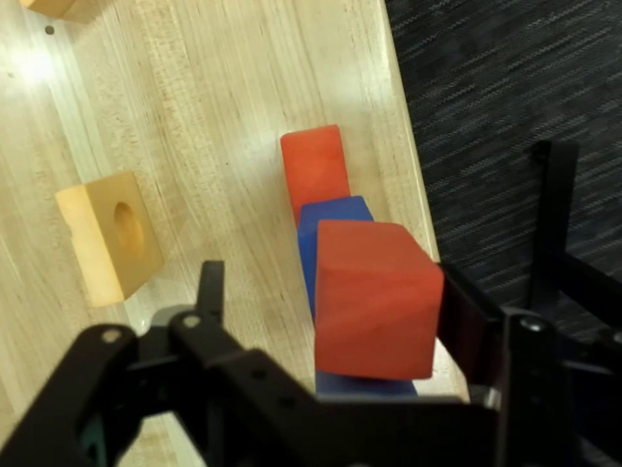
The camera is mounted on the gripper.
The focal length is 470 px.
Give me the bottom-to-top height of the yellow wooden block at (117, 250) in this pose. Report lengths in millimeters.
79 millimetres

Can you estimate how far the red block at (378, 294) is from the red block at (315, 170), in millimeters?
150 millimetres

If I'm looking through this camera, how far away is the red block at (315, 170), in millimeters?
285 millimetres

